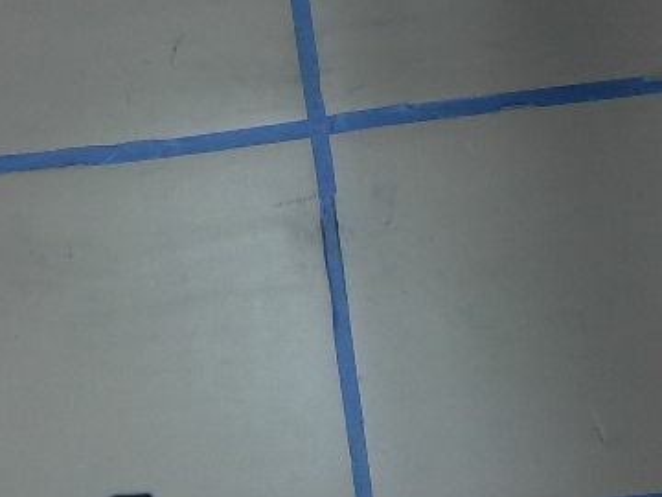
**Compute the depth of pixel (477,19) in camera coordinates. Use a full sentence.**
The distance between the lens and pixel (477,19) is 44.3 cm.

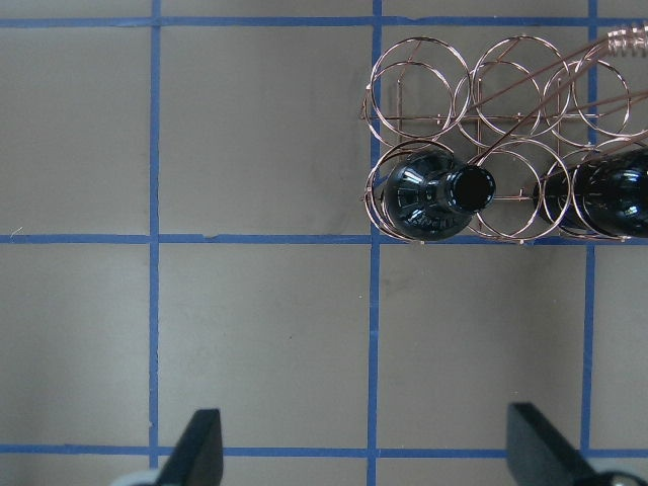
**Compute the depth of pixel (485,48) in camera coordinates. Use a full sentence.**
The distance between the lens and pixel (485,48) is 51.0 cm.

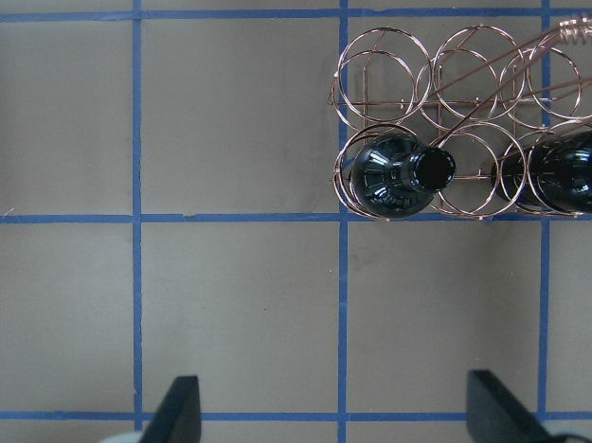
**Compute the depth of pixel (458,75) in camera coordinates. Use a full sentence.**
The distance between the lens and pixel (458,75) is 50.6 cm.

